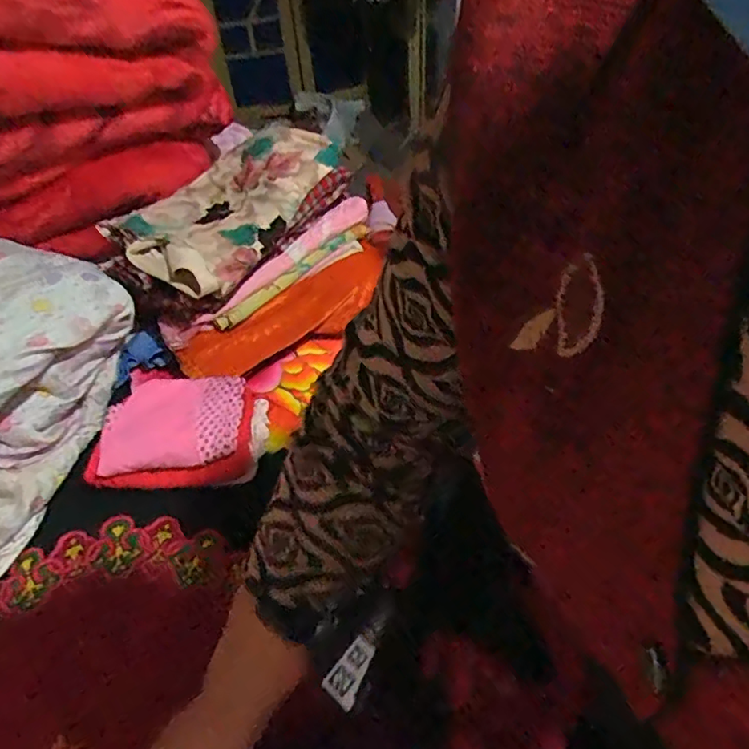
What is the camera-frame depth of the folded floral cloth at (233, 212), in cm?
76.8
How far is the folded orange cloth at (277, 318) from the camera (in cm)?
76.6
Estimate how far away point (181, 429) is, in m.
0.645
